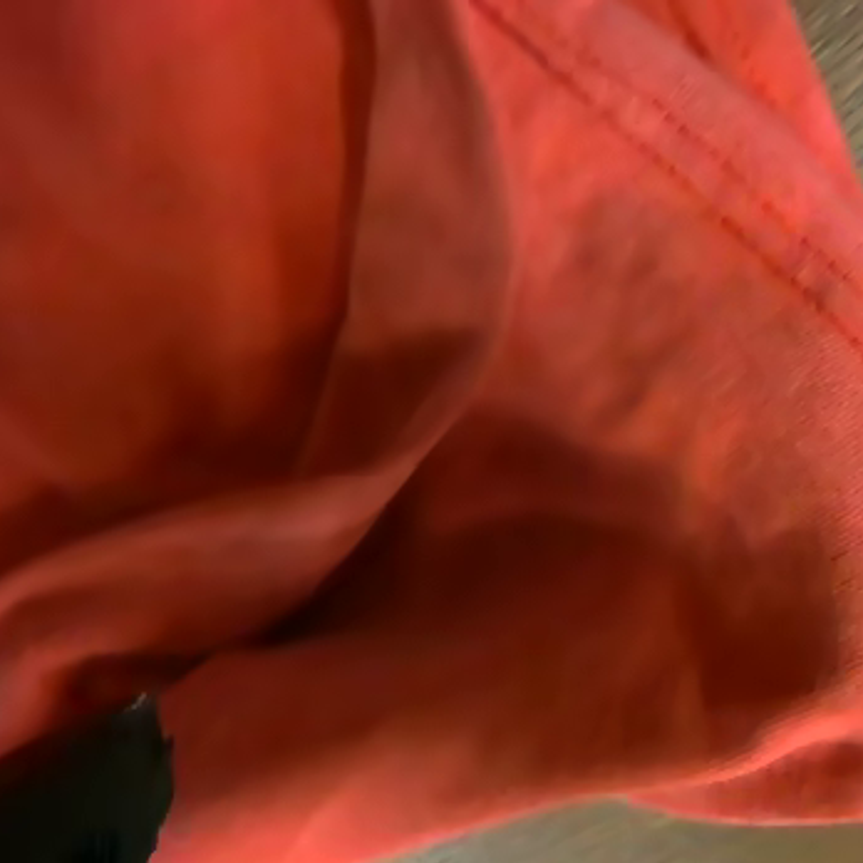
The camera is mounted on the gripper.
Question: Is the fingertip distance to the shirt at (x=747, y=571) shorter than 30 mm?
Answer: no

